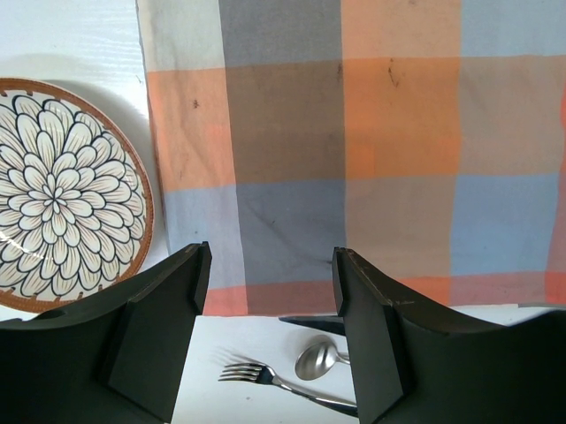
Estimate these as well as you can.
lens-to-spot at pixel (157, 55) distance: 29.1cm
nearer to lens (the spot at pixel (113, 64) / the spot at pixel (301, 321)): the spot at pixel (113, 64)
viewer distance to the spot at pixel (253, 206): 32.8cm
farthest of the spot at pixel (184, 344) and the spot at pixel (340, 216): the spot at pixel (340, 216)
the spot at pixel (314, 306) depth estimate: 35.4cm
